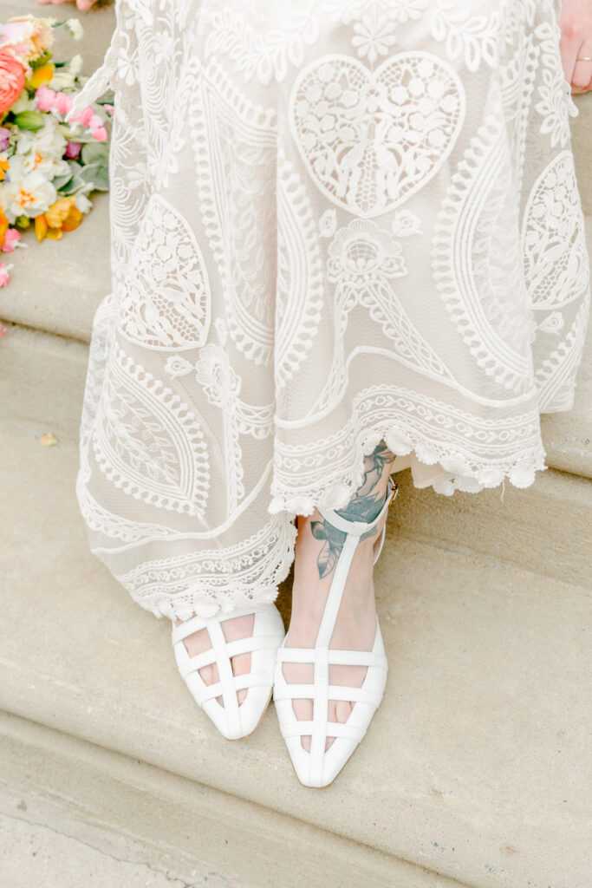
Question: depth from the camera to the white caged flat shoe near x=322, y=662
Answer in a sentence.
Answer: The white caged flat shoe near x=322, y=662 lies at roughly 87.8 cm from the camera.

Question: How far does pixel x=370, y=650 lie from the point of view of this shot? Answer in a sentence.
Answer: Looking through the camera, pixel x=370, y=650 is about 89.9 cm away.

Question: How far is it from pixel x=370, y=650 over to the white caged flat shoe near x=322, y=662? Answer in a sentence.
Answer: The vector from pixel x=370, y=650 to the white caged flat shoe near x=322, y=662 has a length of 4.4 cm.

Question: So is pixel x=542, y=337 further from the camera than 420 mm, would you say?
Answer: Yes

